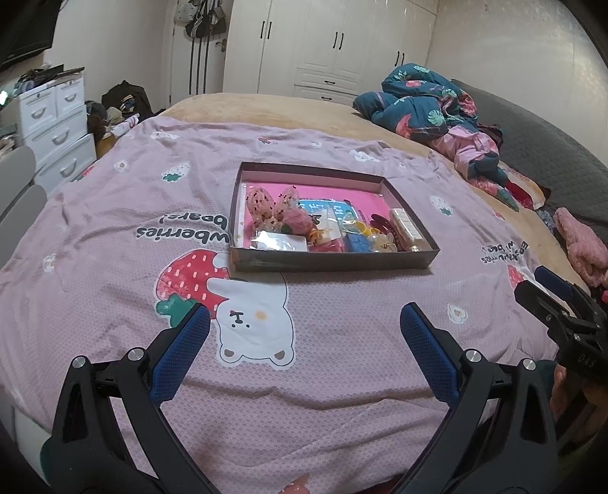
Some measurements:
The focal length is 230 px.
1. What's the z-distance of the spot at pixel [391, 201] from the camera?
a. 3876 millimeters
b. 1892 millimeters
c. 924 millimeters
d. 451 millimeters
d.
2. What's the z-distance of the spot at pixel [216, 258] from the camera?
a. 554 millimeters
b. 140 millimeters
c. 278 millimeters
c.
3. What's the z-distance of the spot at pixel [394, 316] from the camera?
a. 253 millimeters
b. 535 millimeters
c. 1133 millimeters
a.
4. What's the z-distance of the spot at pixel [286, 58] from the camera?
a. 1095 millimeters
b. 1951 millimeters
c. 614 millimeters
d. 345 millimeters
b.
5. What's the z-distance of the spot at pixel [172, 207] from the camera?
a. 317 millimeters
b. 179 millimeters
a.
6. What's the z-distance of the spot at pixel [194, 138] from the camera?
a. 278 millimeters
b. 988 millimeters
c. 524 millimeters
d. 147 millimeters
c.
